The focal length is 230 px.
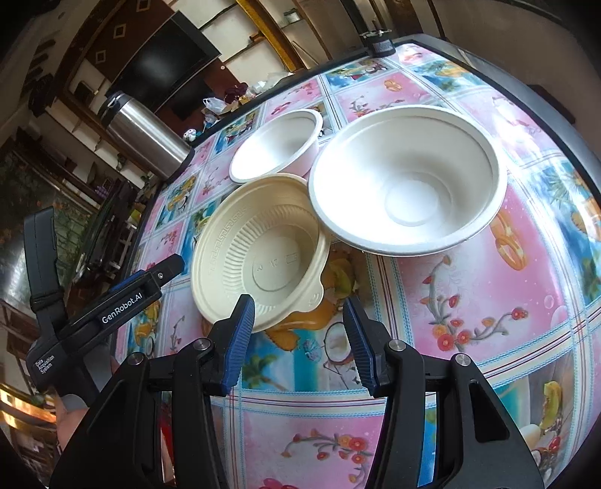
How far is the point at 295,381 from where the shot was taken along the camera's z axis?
0.529 ft

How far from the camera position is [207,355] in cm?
7.2

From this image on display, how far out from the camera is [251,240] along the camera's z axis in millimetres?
248

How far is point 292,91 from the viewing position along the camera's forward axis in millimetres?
434

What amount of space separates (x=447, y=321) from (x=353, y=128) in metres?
0.18

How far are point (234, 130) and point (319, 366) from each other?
1.661 ft

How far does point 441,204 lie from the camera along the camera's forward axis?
0.17 metres

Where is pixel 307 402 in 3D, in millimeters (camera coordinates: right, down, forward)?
(7, 119, 148)

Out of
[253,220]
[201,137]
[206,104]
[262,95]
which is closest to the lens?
[253,220]

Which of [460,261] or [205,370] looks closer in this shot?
[205,370]

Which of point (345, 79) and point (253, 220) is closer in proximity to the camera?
point (253, 220)

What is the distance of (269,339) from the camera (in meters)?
0.19

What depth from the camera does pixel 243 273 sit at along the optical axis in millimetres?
238

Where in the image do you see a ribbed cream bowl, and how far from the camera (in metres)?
[259,252], 0.238 metres

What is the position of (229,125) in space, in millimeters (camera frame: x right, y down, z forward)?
(-175, -310, 521)

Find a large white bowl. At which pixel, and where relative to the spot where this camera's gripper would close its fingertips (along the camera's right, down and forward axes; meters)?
(408, 179), offset (0.100, -0.098, 0.061)

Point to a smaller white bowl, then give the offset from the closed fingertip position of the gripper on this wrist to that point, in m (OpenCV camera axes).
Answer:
[278, 145], offset (-0.028, -0.175, 0.169)

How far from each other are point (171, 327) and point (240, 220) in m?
0.18

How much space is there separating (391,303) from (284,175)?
0.14m

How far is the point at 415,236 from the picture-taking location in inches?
6.55
